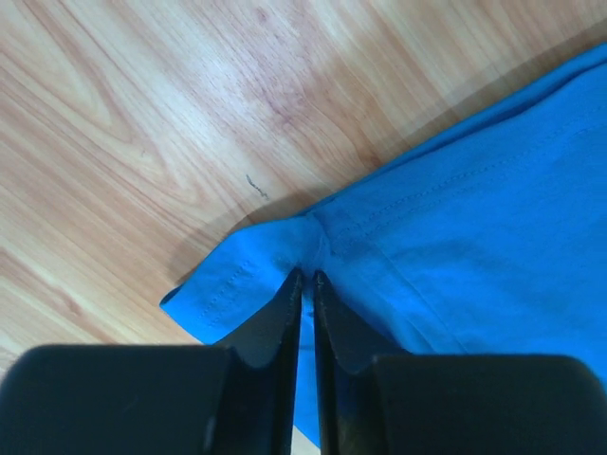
Question: Where does the fabric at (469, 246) sit laterally compared with the fingertips? Give it in meters. A rough figure will do.
Answer: 0.06 metres right.

Question: Depth estimate for the fabric, please. Give it in meters. A rough figure will do.
Answer: Approx. 0.15 metres.

